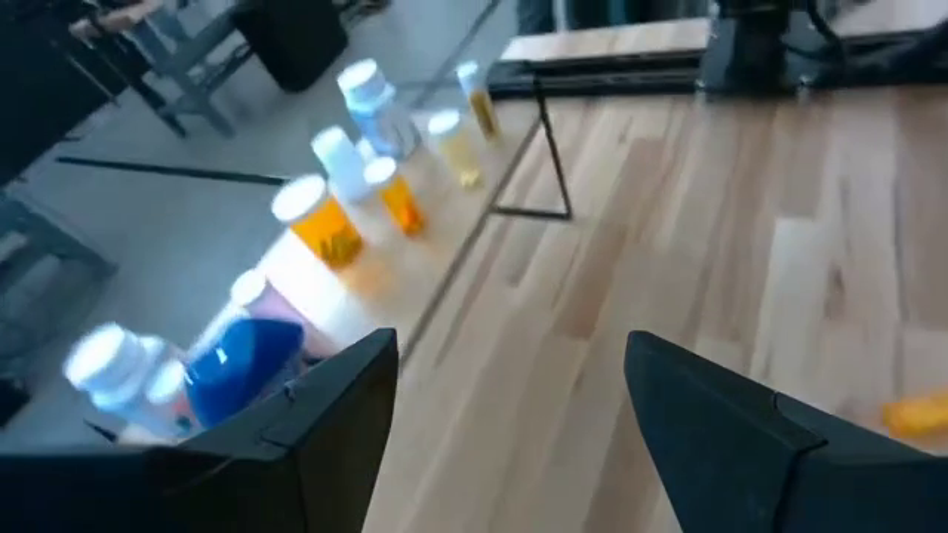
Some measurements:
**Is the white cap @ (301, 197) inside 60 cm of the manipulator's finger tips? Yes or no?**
Yes

